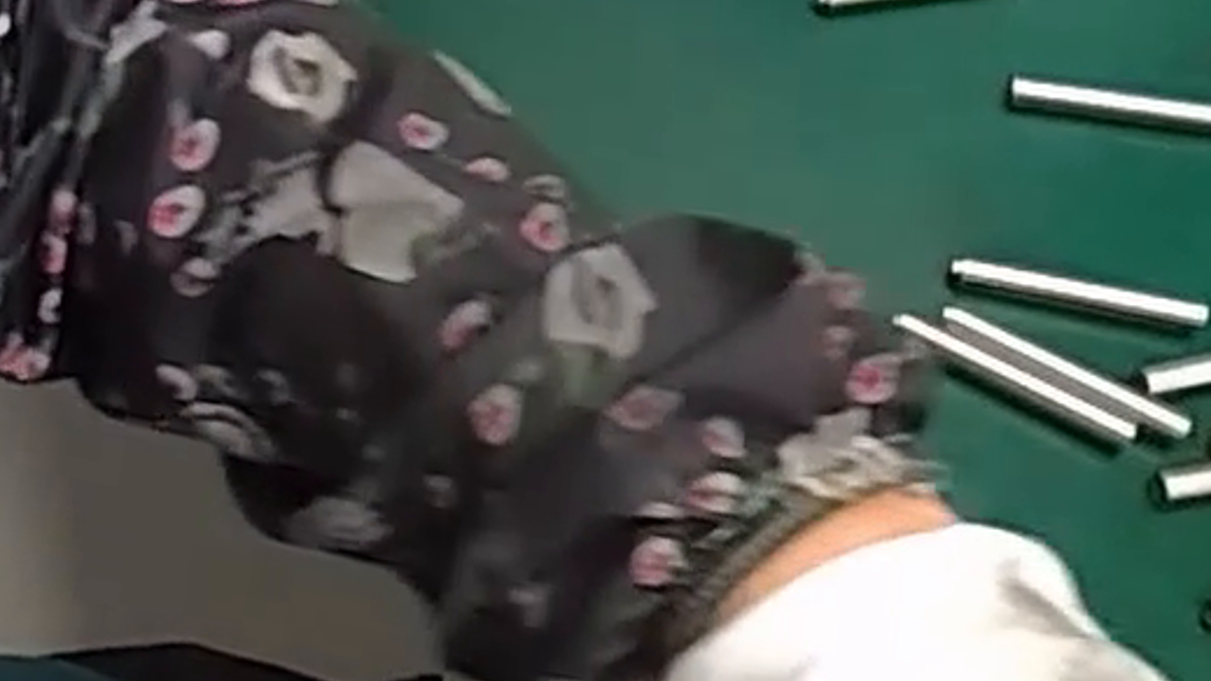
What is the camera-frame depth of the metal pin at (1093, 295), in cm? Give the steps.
Opposite edges: (946, 270), (1210, 322)
True span parallel to the image plane ~ 6.4 cm
Apparent span = sqrt((1210 - 946)**2 + (322 - 270)**2) = 269 px
Focal length ~ 1570 px
Distance = focal length * true span / apparent span = 1570 * 6.4 / 269 = 37.4 cm
